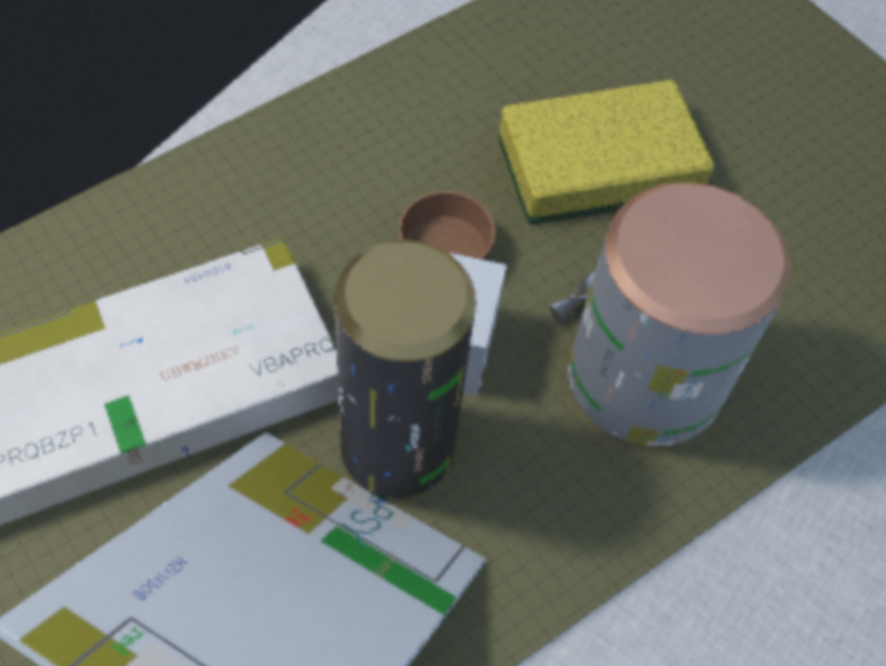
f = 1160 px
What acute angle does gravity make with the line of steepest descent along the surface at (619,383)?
0 deg
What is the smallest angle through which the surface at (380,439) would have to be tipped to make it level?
90 deg
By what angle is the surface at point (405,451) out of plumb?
0 deg
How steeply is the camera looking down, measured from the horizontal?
59 deg
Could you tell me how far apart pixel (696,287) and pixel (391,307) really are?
4.9 inches
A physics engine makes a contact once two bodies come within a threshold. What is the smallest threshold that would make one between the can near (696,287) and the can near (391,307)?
2.4 inches
